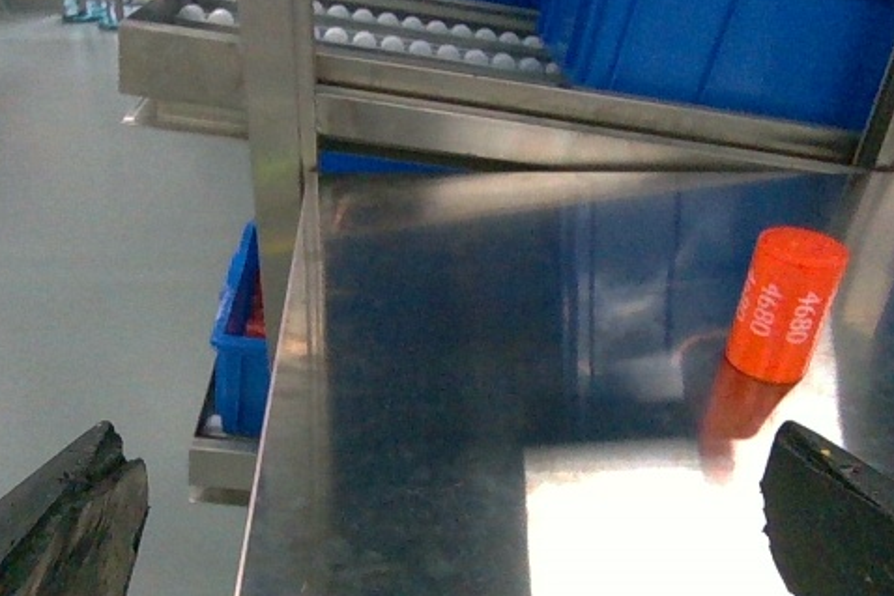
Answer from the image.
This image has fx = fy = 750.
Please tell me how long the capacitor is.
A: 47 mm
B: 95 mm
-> B: 95 mm
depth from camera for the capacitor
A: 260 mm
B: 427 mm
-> B: 427 mm
